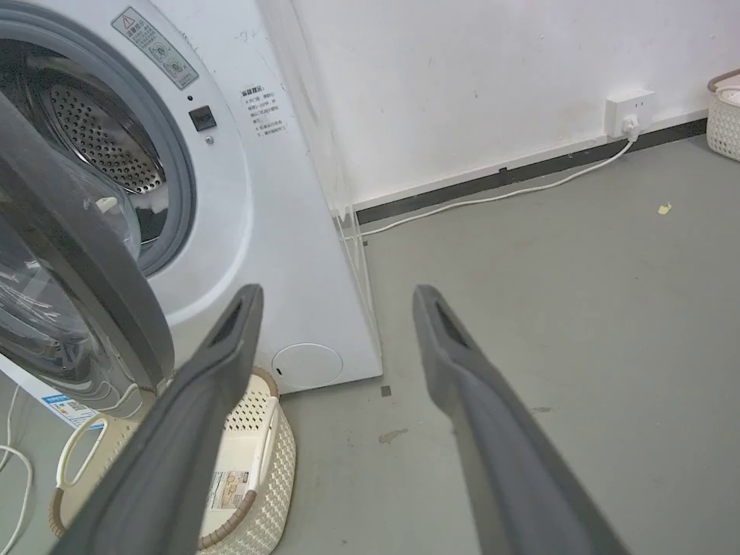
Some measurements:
camera-to-machine near (290, 255) distance (mm): 464
farther object (the label text near (261, 112) | the surface at (329, 284)): surface at (329, 284)
the surface at (225, 199) camera distance (mm): 429
depth to the surface at (628, 394) (mm): 558
the surface at (351, 105) camera range (mm): 871
